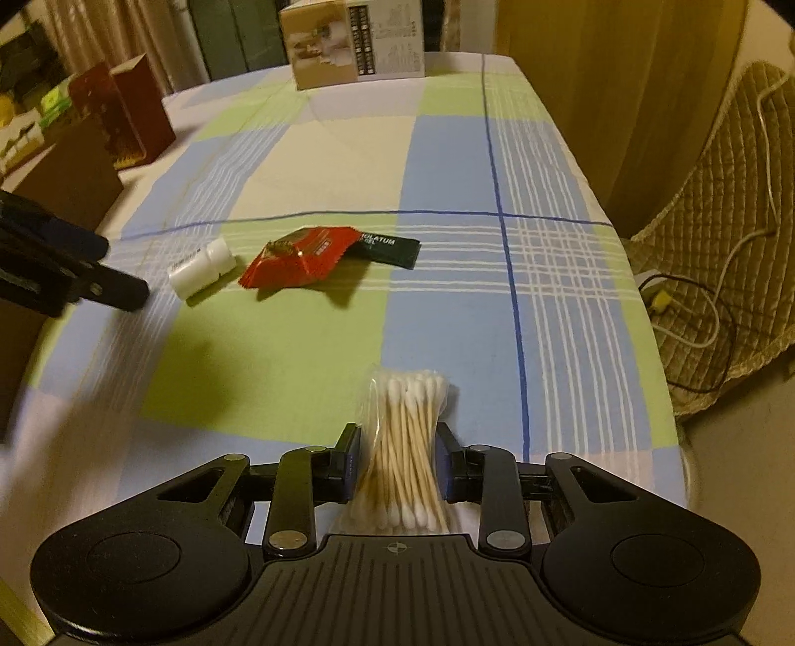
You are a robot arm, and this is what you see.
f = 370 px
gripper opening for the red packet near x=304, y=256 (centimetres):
3.2
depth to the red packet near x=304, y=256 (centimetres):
19.4
